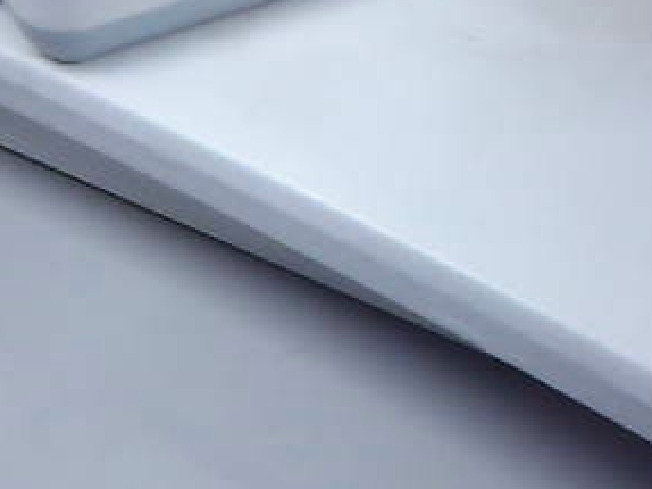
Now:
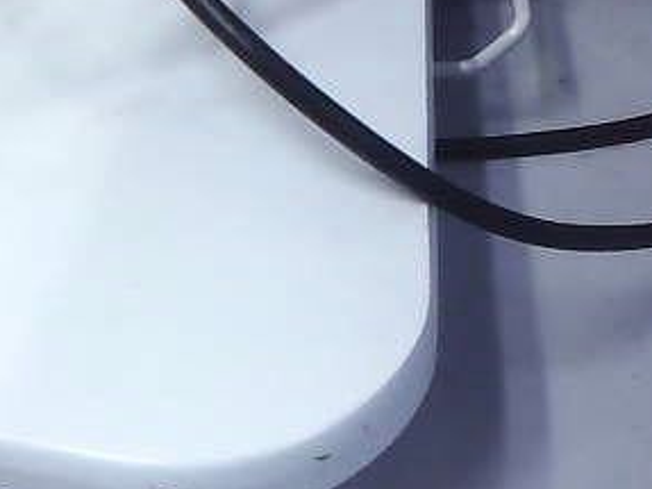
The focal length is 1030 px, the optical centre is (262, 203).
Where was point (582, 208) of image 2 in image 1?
out of view
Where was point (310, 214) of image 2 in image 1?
out of view
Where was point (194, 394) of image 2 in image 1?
out of view
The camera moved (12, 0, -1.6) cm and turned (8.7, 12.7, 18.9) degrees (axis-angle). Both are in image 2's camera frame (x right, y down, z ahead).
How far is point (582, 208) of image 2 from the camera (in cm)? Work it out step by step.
Match in image 1: out of view, so can't triangulate
Depth ≈ 31.2 cm
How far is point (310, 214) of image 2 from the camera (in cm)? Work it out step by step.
Match in image 1: out of view, so can't triangulate
Depth ≈ 22.8 cm
